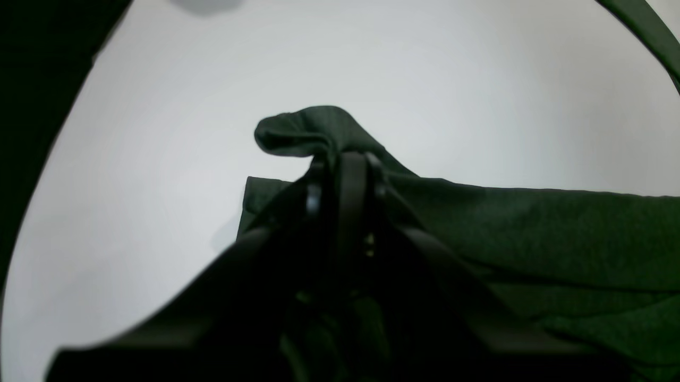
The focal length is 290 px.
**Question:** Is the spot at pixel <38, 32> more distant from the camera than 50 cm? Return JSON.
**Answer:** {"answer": false}

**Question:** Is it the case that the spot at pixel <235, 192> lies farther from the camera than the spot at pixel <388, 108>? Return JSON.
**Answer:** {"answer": false}

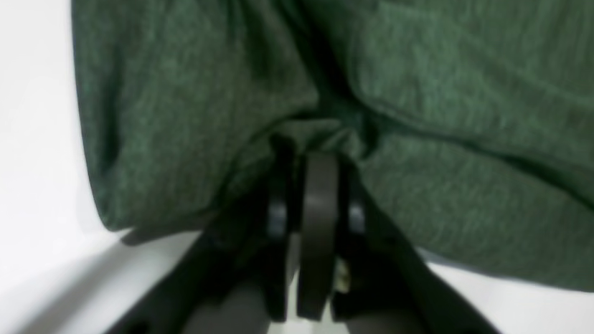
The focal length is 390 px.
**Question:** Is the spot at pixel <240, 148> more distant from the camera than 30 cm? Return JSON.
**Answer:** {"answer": false}

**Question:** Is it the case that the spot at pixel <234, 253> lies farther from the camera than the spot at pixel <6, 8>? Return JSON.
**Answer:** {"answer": false}

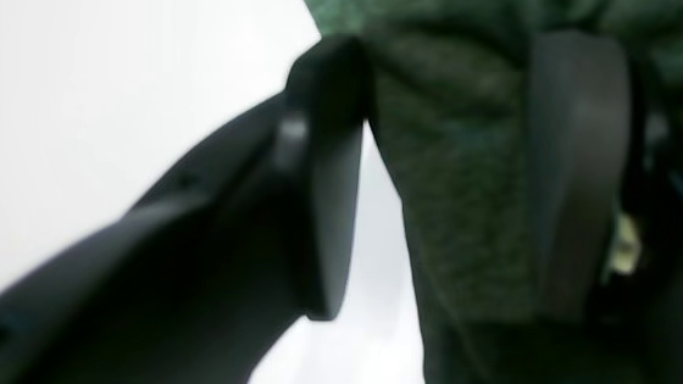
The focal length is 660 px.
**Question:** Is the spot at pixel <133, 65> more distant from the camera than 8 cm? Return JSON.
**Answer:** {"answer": true}

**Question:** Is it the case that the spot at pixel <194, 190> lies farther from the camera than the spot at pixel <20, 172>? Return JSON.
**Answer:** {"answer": false}

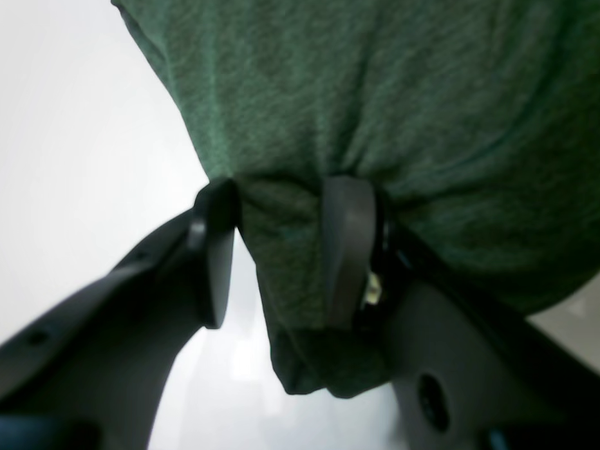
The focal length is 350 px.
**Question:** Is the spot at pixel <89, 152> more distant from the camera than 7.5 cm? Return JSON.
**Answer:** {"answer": true}

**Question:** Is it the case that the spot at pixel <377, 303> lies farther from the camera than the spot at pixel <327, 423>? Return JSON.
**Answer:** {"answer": false}

